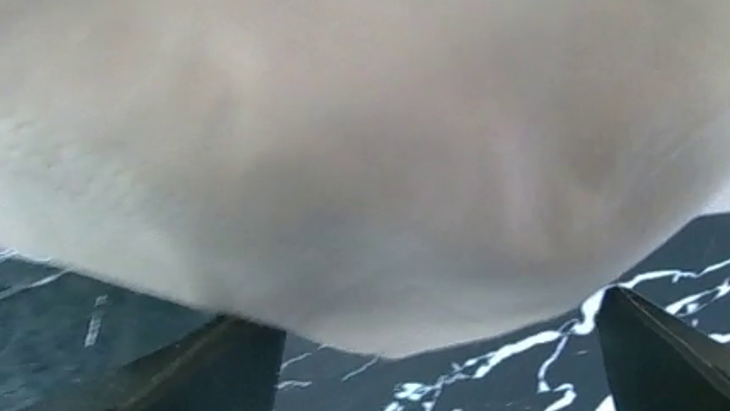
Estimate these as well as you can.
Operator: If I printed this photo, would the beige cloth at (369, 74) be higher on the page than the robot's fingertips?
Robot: Yes.
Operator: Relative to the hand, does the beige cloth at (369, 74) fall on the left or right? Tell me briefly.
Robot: My answer: left.
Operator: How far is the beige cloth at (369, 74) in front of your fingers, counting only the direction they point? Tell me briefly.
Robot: Looks like 1.2 cm.
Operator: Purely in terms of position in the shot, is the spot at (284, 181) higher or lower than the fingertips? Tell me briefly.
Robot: In the shot, the spot at (284, 181) appears higher than the fingertips.
